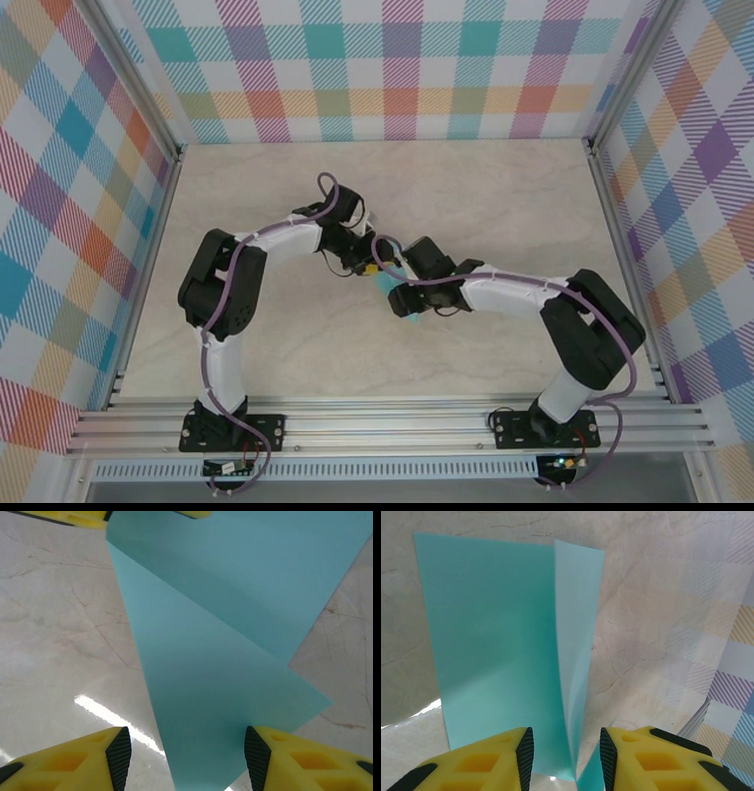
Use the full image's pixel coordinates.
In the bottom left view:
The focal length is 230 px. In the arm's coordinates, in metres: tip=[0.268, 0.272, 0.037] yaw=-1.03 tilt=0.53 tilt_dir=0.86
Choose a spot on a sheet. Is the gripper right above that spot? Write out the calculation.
Sheet: pixel (233, 627)
Going straight down, the gripper lands at: (196, 721)
Gap right in the image ≈ 0.019 m
Gap up in the image ≈ 0.048 m
Image right, in the arm's axes = (cos(yaw), sin(yaw)) = (cos(-1.03), sin(-1.03)) = (0.515, -0.857)
Image up, in the arm's axes = (-sin(yaw), cos(yaw)) = (0.857, 0.515)
Move = gap right × image right + gap up × image up = 0.019 × (0.515, -0.857) + 0.048 × (0.857, 0.515) = (0.051, 0.008) m
Target = tip + move = (0.268, 0.272) + (0.051, 0.008) = (0.319, 0.280) m
Distance to move = √(0.051² + 0.008²) = 0.052 m
Lined up (within 0.02 m)? 0.052 ≥ 0.02, so no
